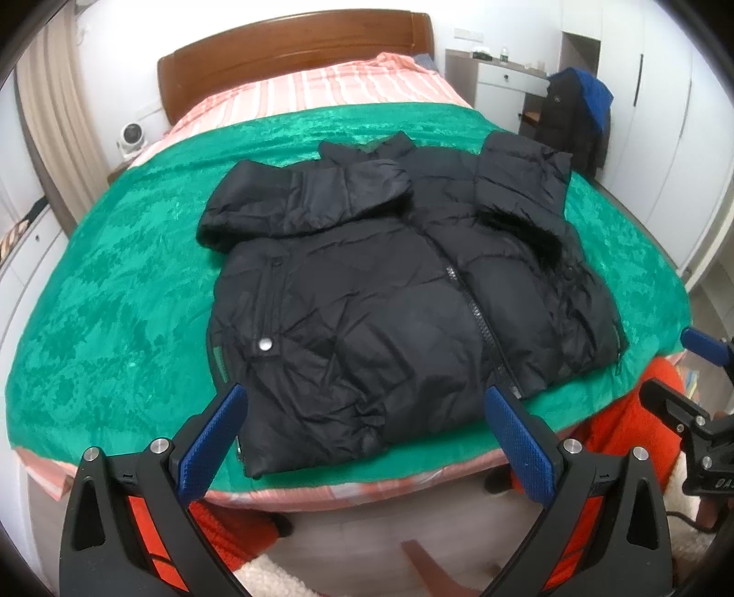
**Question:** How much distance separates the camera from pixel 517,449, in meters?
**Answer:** 0.076 m

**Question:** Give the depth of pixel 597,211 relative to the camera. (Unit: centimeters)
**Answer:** 45.6 cm

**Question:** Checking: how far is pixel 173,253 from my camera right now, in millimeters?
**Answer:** 403 mm

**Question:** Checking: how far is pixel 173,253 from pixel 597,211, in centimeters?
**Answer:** 86.5 cm

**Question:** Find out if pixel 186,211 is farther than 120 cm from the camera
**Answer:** no

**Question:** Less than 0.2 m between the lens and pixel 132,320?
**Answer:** no

